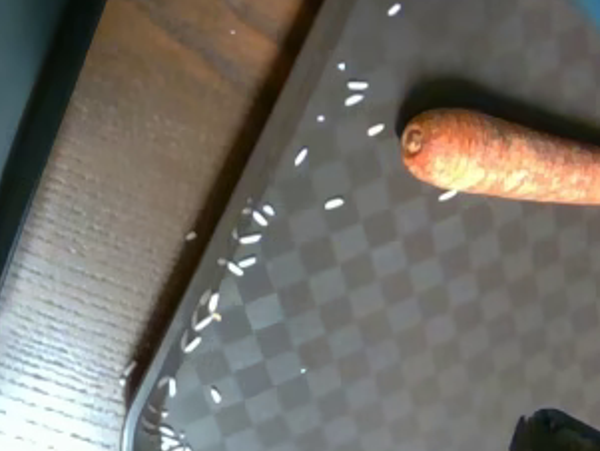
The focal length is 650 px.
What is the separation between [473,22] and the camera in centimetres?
22.9

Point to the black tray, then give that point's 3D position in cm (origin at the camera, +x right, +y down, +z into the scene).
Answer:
[6, 96], at (-8.8, -3.9, 18.4)

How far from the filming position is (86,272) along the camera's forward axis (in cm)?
21.1

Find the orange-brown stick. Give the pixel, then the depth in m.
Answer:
(549, 164), 0.226 m

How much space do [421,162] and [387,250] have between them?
4.2 centimetres

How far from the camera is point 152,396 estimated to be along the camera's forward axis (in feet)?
0.745

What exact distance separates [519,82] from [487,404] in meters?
0.131

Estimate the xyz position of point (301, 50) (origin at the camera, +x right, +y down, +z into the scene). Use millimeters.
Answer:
(0, -56, 210)

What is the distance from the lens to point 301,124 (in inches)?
8.59

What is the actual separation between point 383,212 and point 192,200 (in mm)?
69

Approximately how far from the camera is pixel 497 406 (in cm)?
28.3

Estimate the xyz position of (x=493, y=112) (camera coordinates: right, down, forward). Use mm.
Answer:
(68, -40, 241)

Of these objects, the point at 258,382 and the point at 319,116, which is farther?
the point at 258,382

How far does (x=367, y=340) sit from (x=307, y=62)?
0.107 meters

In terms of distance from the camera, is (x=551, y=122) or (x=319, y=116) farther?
(x=551, y=122)

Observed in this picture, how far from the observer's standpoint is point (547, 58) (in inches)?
9.54

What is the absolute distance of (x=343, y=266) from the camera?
0.785 feet

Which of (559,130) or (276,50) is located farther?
(559,130)

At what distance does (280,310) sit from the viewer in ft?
0.773

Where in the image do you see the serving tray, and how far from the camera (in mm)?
[475,356], 271 mm
